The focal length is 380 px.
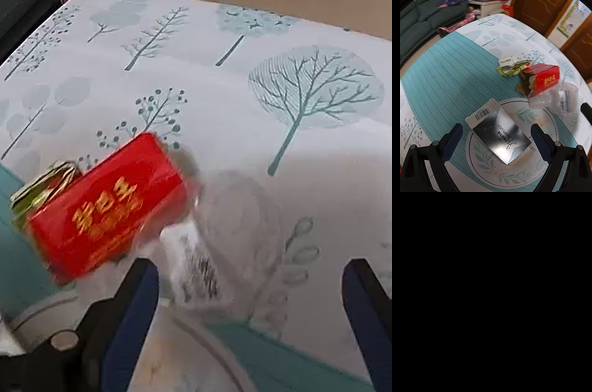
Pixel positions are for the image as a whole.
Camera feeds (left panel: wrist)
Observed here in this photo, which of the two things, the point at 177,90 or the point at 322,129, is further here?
the point at 177,90

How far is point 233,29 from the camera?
0.314 meters

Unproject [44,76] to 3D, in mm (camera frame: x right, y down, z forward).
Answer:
(-160, -118, 355)

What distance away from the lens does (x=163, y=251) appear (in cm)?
21.5

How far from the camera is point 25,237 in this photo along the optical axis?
0.262m

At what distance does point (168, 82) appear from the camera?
0.982 ft

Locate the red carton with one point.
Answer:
[107, 211]

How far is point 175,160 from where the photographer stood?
0.258 metres

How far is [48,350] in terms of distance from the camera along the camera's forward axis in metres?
0.076

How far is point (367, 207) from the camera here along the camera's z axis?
0.673 feet

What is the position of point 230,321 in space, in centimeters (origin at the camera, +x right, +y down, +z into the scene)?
(1.7, 6.8, 19.7)

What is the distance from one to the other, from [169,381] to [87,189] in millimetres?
112

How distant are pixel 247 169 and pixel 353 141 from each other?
0.235ft

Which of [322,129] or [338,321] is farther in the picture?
[322,129]

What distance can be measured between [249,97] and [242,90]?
0.40 inches

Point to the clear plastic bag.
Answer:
(224, 236)

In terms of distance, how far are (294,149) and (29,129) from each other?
23.5 cm

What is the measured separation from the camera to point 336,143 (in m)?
0.231

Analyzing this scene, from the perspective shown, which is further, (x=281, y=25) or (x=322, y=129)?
(x=281, y=25)
